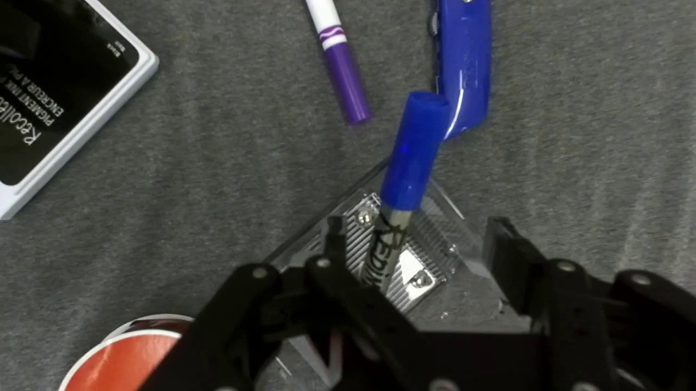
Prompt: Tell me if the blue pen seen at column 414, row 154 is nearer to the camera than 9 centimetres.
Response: No

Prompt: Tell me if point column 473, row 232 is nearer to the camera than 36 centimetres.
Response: Yes

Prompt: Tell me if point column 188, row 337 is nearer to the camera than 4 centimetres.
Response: No

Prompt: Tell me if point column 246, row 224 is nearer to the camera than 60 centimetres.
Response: Yes

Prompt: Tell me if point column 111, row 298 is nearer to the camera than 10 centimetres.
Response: No

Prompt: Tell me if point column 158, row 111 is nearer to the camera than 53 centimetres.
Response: Yes

